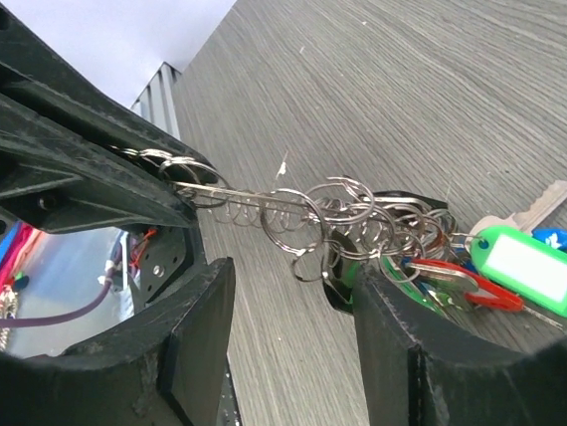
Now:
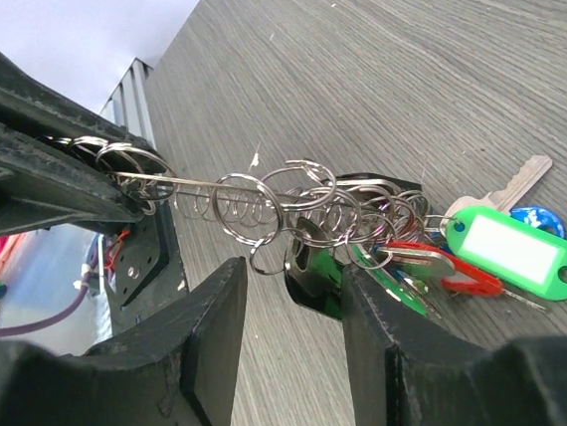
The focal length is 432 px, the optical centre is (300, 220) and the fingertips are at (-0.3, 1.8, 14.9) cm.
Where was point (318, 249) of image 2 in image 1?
[353, 260]
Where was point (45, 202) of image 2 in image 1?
[103, 204]
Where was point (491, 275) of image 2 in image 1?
[512, 292]
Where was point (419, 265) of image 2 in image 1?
[444, 280]
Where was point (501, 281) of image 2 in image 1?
[522, 297]
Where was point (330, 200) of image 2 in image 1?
[368, 216]
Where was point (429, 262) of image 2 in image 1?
[453, 279]
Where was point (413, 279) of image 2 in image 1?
[437, 291]
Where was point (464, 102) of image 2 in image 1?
[490, 124]
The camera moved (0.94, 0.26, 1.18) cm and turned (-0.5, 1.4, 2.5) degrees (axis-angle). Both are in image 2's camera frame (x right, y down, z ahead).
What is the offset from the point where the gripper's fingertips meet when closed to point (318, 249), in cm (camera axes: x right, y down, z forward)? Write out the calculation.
Same point in image 1: (353, 260)
Lens distortion: small
With the camera's turn undone = (353, 260) rotated by (0.5, -1.4, -2.5) degrees = (344, 254)
Shift in x = 344 - 318 = 26 px
Pixels from centre = 344 - 300 = 44 px
Depth = (focal length * move right - pixels from centre * move ahead) / shift = (432 * 0.94 - 44 * 1.18) / 26 = (406.08 - 51.92) / 26 = 354.16 / 26 = 13.6 cm
Right of the camera = (x - centre x) * depth / focal length = (318 - 300) * 13.6 / 432 = 0.6 cm
Down from the camera = (y - centre y) * depth / focal length = (249 - 220) * 13.6 / 432 = 0.9 cm
From the fingertips = (right, down, depth) - fingertips = (0.6, 0.9, 13.6) - (-0.3, 1.8, 14.9) = (0.9, -0.9, -1.3) cm
Is that point where the fingertips would close? maybe
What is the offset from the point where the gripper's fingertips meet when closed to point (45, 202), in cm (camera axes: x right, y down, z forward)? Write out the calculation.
Same point in image 1: (103, 204)
Lens distortion: small
With the camera's turn undone = (103, 204) rotated by (0.5, -1.4, -2.5) degrees = (89, 209)
Shift in x = 89 - 45 = 44 px
Pixels from centre = 89 - 300 = -211 px
Depth = (focal length * move right - pixels from centre * move ahead) / shift = (432 * 0.94 - (-211) * 1.18) / 44 = (406.08 - (-248.98)) / 44 = 655.06 / 44 = 14.9 cm
Right of the camera = (x - centre x) * depth / focal length = (45 - 300) * 14.9 / 432 = -8.8 cm
Down from the camera = (y - centre y) * depth / focal length = (202 - 220) * 14.9 / 432 = -0.6 cm
From the fingertips = (right, down, depth) - fingertips = (-8.8, -0.6, 14.9) - (-0.3, 1.8, 14.9) = (-8.5, -2.4, 0.0) cm
Is that point where the fingertips would close? no
